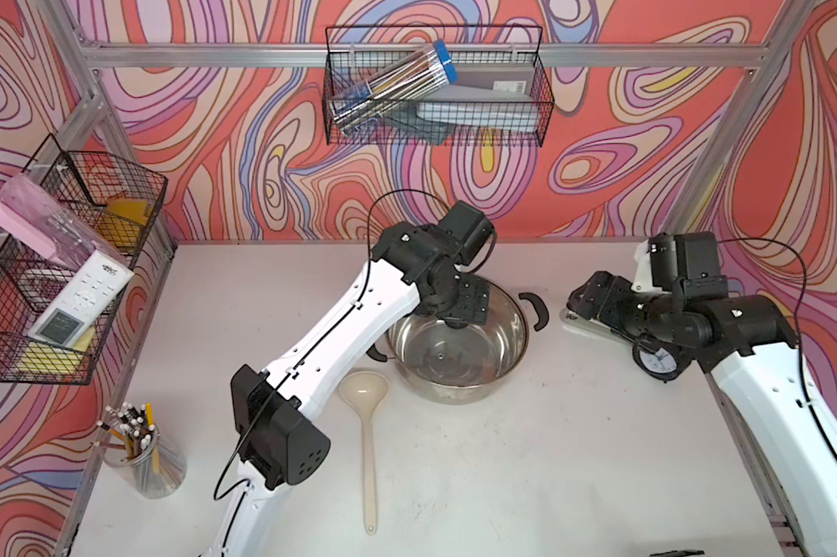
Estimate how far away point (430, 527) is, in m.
0.835
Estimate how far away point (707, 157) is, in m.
1.076
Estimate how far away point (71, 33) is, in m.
0.859
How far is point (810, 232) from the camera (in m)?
0.837
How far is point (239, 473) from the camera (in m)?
0.586
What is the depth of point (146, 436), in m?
0.749
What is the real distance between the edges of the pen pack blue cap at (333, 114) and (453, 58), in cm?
20.2
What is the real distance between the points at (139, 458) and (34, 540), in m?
0.244
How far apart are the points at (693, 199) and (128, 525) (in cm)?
126.5
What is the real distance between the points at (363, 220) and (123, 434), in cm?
67.8
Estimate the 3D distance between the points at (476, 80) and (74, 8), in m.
0.674
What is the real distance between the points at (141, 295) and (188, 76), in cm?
48.5
